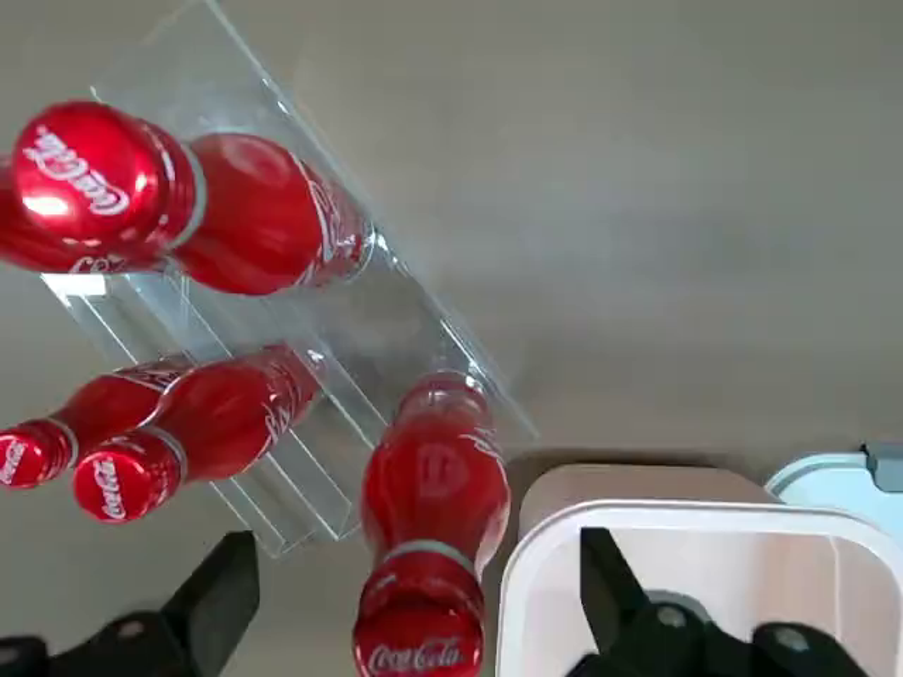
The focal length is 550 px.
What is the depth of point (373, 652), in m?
0.110
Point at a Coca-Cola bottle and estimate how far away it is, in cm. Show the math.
Pixel: (223, 415)
Edges: (162, 398), (225, 477)
Size in the image = √((225 − 162)² + (477 − 398)²) = 101 px
True size ≈ 4.1 cm
Distance from the camera = focal length × true size / size in the image = 550 × 4.1 / 101 = 22.3 cm
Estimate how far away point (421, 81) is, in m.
0.409
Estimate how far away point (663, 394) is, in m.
0.437
